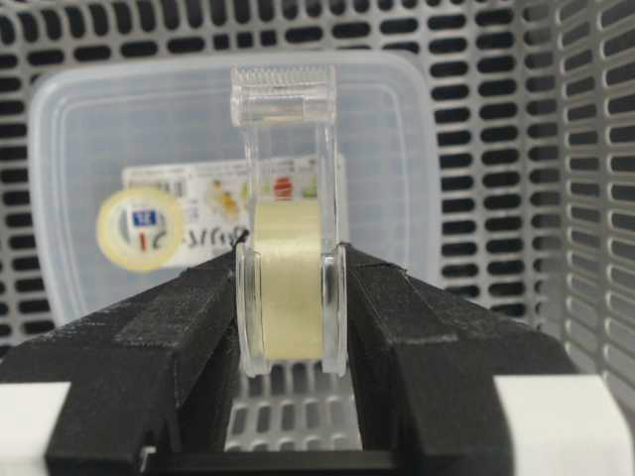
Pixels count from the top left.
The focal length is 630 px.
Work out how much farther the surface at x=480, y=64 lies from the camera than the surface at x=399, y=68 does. 8.0 cm
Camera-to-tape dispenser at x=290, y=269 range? 14.3 cm
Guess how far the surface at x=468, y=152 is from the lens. 40.2 cm
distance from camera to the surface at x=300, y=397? 40.1 cm
